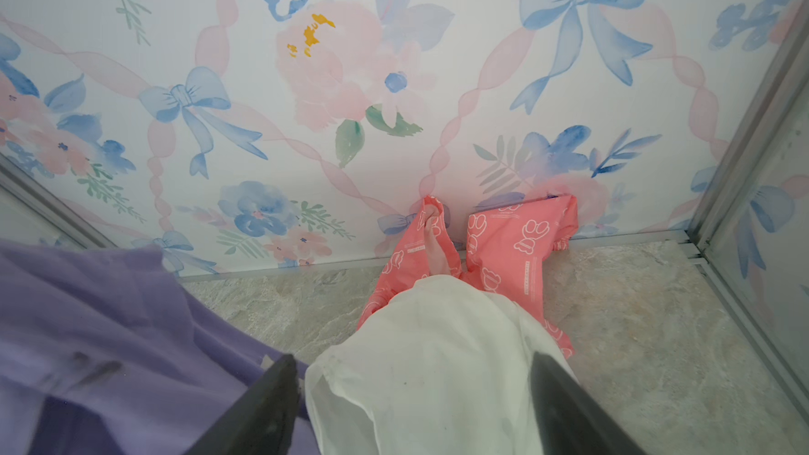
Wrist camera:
What's the distance to the coral-pink cloth at [507, 245] from the camera position? Round it. 19 in
Give the lateral move that would center the gripper on the coral-pink cloth at [507, 245]. Round it. 6 in right
